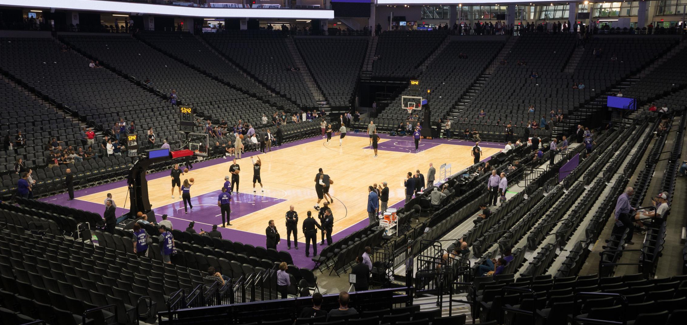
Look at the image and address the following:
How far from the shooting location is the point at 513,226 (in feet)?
50.4

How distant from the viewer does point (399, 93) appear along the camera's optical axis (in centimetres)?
4322

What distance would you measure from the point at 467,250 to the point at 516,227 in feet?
9.66

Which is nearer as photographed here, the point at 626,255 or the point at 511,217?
the point at 626,255

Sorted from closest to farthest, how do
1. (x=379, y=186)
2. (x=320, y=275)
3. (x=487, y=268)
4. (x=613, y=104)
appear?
(x=487, y=268) → (x=320, y=275) → (x=379, y=186) → (x=613, y=104)

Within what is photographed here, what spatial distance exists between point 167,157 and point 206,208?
2545 mm

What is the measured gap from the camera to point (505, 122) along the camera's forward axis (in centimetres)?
3465

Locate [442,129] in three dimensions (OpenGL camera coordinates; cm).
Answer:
(611, 205, -3524)

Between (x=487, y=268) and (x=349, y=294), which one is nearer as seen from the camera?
(x=349, y=294)

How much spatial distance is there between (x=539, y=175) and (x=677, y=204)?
28.4 ft

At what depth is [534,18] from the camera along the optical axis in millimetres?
55342

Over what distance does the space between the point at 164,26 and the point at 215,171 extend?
23822 mm

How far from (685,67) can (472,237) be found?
92.1ft

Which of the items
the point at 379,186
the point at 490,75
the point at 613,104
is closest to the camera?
the point at 379,186

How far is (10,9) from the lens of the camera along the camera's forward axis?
1399 inches

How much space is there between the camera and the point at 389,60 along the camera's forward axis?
4587 centimetres

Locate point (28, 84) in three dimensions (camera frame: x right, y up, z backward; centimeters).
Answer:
(-1624, 402, -2927)

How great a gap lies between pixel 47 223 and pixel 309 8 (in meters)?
36.5

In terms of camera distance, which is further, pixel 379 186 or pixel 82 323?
pixel 379 186

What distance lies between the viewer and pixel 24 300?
8.29 metres

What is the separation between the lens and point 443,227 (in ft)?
50.6

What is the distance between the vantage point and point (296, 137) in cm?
3400

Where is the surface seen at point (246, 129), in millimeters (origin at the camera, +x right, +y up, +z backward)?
(-5403, 1861, -31930)
